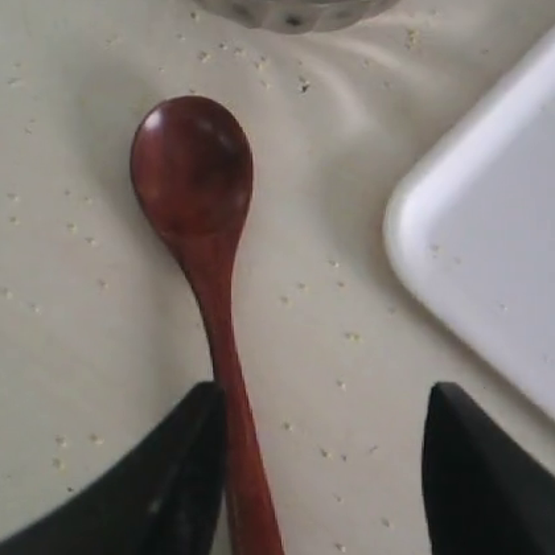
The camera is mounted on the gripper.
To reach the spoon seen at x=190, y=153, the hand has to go left.
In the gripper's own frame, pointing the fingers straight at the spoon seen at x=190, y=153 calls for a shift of 4.8 cm left and 2.6 cm up.
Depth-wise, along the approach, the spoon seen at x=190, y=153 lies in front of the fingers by 12.4 cm.
